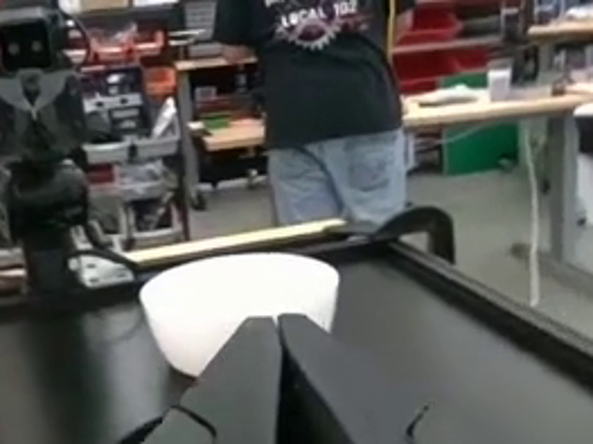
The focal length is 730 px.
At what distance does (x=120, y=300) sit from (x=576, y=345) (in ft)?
1.398

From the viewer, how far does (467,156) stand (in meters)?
4.616

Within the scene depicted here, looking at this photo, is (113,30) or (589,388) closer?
(589,388)

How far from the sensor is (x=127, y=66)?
2.177 metres

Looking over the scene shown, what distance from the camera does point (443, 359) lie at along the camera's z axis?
1.892ft

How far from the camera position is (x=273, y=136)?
1812mm

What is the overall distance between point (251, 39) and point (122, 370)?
1314mm

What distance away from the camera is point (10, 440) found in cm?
49.0

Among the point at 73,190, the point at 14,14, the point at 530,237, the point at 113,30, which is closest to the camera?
the point at 14,14

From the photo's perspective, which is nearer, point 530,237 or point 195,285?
point 195,285

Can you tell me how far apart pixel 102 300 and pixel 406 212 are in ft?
1.147

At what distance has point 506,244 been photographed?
3.505 m

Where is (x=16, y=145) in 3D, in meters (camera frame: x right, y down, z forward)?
(-0.220, -0.060, 0.554)

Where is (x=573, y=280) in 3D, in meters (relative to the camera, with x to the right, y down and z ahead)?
(1.060, 0.227, 2.996)

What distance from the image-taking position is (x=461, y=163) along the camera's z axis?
4653 mm

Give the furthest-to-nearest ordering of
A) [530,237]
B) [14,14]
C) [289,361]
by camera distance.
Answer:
[530,237]
[14,14]
[289,361]

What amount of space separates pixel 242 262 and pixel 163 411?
0.573 feet

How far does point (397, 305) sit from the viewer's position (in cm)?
69.0

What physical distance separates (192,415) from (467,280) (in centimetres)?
64.6

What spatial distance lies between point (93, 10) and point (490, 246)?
213.5cm

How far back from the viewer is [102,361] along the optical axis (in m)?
0.606

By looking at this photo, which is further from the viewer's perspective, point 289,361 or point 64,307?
point 64,307

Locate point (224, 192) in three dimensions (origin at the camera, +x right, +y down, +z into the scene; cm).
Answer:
(-40.7, -16.1, 401.4)
